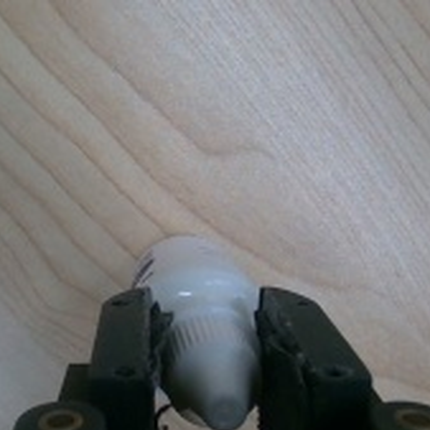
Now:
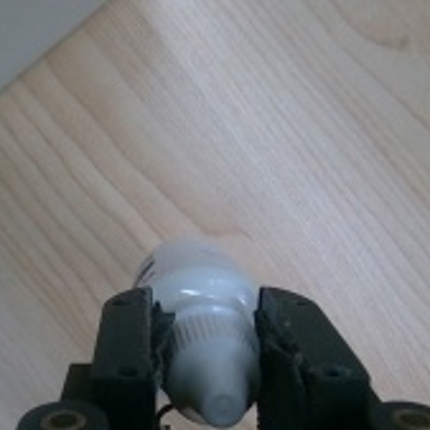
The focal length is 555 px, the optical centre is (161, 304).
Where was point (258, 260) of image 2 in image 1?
[283, 191]
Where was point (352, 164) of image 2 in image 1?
[428, 36]
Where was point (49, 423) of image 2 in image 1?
on the gripper
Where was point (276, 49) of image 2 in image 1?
out of view
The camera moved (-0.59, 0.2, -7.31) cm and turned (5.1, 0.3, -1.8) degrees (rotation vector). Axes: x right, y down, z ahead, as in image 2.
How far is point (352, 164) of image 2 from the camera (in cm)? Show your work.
Match in image 1: (428, 36)
Lens distortion: small
Without the rotation = (428, 36) rotated by (-5.1, -0.3, 1.8) degrees = (422, 103)
Parallax in x = 422 − 352 = 70 px
Pixels from centre = 422 − 161 = 261 px
Depth = (focal length × move right − pixels from centre × move ahead) ÷ parallax = (555 × (-0.59) − 261 × (-7.31)) ÷ 70 = (-327.45 − (-1907.91)) ÷ 70 = 1580.46 ÷ 70 = 22.6 cm
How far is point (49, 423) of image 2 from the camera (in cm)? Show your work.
Match in image 1: it moves with the camera, so can't triangulate
Depth ≈ 7.2 cm
